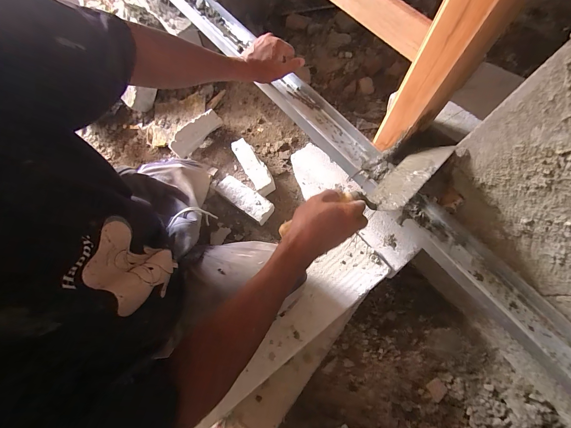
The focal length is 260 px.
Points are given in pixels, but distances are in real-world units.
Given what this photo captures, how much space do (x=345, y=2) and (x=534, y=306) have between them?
62.1cm

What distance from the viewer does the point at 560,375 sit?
371mm

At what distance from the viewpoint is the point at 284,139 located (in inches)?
35.07

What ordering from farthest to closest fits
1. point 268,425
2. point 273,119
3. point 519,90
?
point 273,119, point 268,425, point 519,90

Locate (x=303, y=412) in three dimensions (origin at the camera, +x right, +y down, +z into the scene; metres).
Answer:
(0.046, 0.491, 0.641)

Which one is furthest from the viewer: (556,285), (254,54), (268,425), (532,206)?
(268,425)

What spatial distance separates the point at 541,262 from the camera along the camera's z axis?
39.3 centimetres

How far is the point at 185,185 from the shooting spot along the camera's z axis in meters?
0.638

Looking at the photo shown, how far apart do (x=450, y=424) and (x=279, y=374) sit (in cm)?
43.4

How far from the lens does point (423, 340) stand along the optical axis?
0.685 metres

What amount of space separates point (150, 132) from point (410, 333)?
1.054 m

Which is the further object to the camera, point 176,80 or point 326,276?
point 326,276

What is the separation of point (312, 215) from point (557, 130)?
0.908 ft

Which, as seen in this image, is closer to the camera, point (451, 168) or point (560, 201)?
point (560, 201)

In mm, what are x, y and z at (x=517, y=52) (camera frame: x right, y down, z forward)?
(903, -626, 1006)

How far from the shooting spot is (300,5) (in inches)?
39.65

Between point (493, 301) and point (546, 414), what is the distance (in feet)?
1.562

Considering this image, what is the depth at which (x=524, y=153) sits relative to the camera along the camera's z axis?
0.314m

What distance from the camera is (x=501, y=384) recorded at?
2.069 ft

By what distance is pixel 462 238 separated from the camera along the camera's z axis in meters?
0.464

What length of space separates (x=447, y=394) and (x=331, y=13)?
4.245ft

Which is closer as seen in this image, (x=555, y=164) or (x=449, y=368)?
(x=555, y=164)

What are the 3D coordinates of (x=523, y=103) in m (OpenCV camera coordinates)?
(0.263, -0.122, 0.287)
